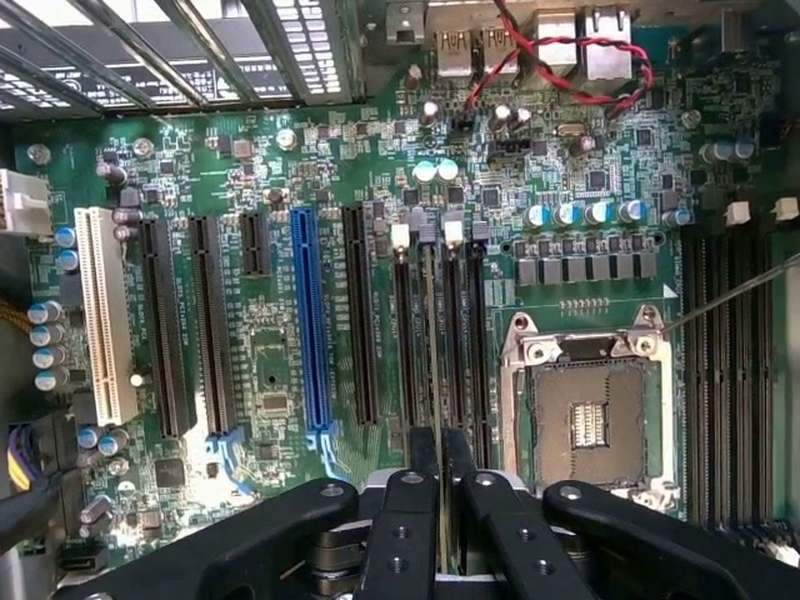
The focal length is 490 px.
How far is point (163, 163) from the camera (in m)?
0.201
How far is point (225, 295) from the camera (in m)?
0.207
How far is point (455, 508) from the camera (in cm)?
11.3
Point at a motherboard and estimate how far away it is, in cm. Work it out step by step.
Position in the image: (290, 288)
Endpoints: (60, 322), (683, 272)
Size in pixels = √((683 - 60)² + (322 - 272)²) = 625 px
Physical size ≈ 26.7 cm
Distance from the camera = focal length × physical size / size in pixels = 490 × 26.7 / 625 = 20.9 cm
